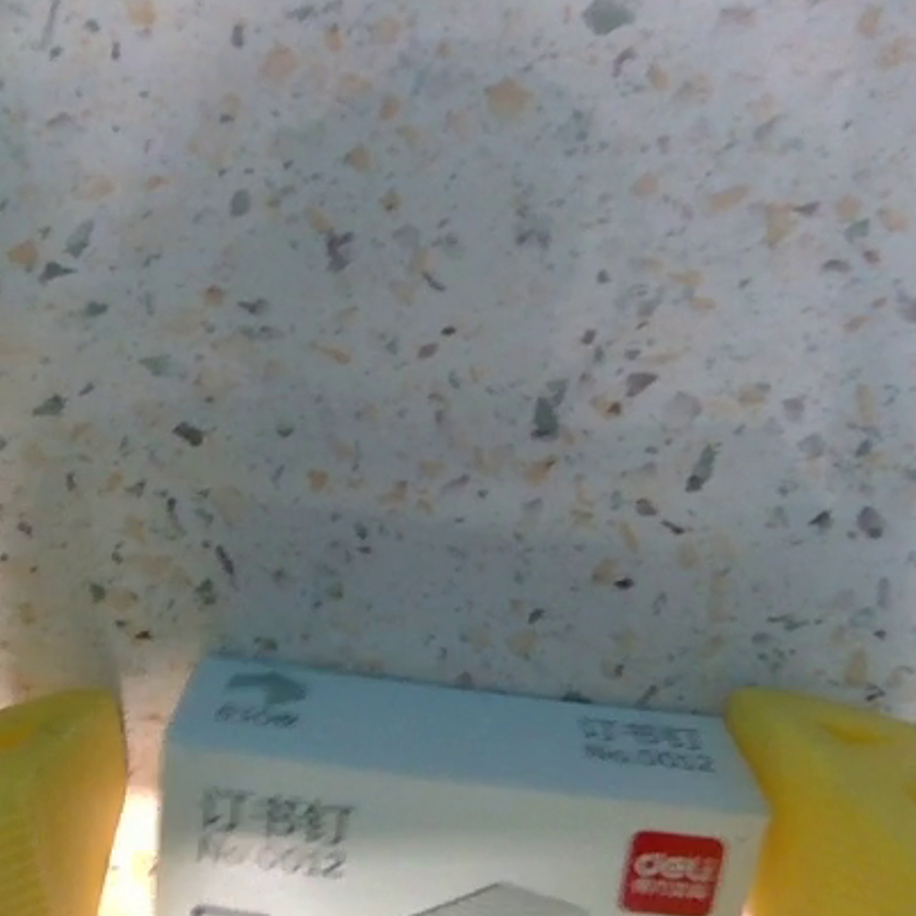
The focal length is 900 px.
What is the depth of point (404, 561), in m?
0.090
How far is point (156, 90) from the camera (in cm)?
8.1
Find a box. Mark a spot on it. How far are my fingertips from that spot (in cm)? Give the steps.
Where the fingertips would meet: at (419, 734), depth: about 9.3 cm
Box: at (340, 805), depth: about 7.8 cm
Ahead = object depth - fingertip depth = 7.8 - 9.3 = -1.5 cm
Right of the fingertips: about -0.7 cm
Down from the fingertips: about 0.1 cm
Distance = sqrt(ahead^2 + right^2 + down^2) = sqrt((-1.5)^2 + (-0.7)^2 + 0.1^2) = 1.7 cm
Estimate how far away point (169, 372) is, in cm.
8.6
